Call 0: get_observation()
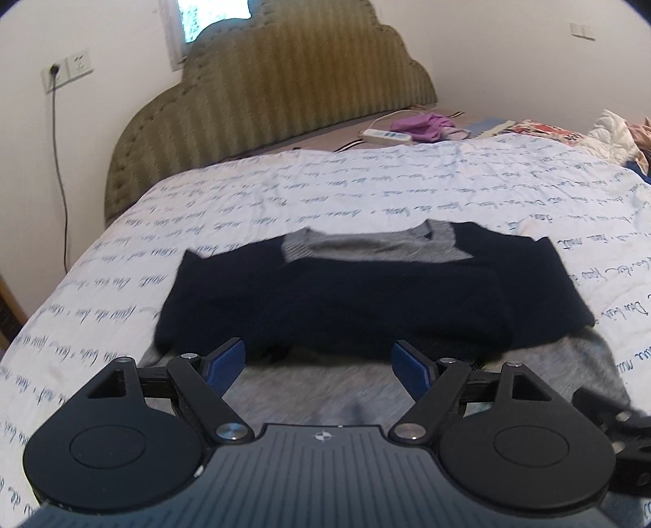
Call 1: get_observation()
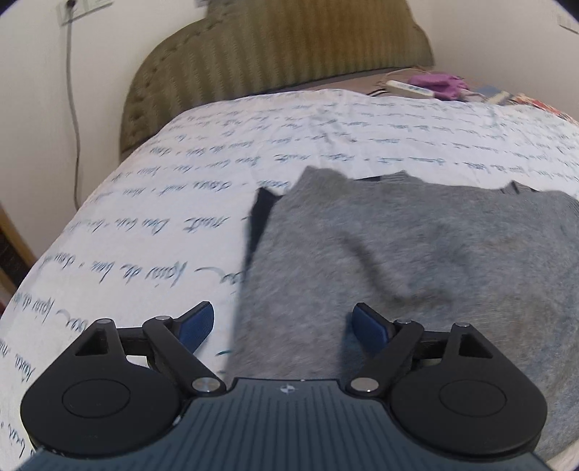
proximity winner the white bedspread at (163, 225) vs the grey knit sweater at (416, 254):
The grey knit sweater
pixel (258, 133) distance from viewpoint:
412 mm
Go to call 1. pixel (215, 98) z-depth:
752 mm
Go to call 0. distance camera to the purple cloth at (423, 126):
917 mm
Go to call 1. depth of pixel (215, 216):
252 mm
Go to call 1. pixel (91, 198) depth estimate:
341 mm
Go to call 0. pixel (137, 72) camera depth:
671 mm
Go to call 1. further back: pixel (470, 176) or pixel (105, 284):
Pixel (470, 176)
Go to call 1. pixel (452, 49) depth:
1320 mm
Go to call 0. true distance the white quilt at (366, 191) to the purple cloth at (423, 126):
634 mm
